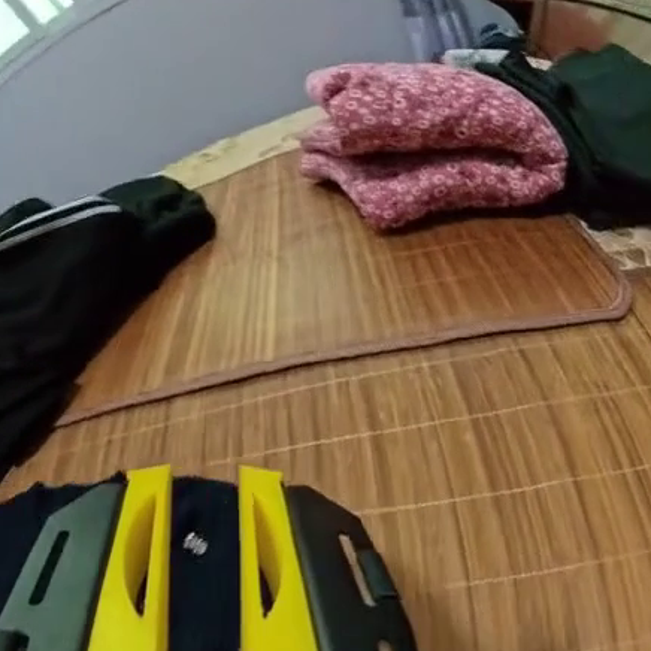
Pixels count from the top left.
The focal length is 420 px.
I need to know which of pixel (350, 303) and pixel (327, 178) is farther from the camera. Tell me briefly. Pixel (327, 178).
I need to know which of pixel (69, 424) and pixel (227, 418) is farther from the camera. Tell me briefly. Pixel (69, 424).
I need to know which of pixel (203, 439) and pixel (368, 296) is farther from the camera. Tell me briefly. Pixel (368, 296).
